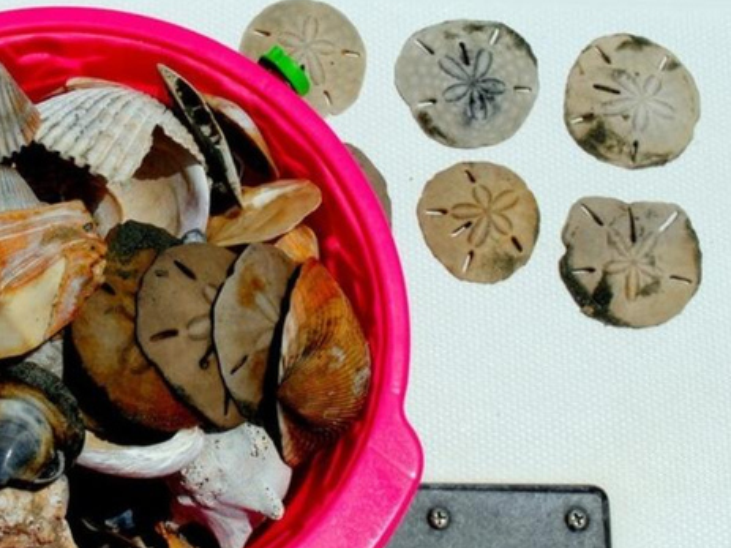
The small white shell @ (108, 128) vs point (572, 93), which is nearer the lens? Reply in plain English. Out of the small white shell @ (108, 128) and point (572, 93), closest to the camera is the small white shell @ (108, 128).
please estimate depth for the pink plastic bucket
Round it. Reply in plain English. The z-distance from the camera to the pink plastic bucket is 85 centimetres.
Could you estimate how far point (681, 545) is from the camera? Round it. Reply in plain English. Point (681, 545) sits 90 centimetres from the camera.
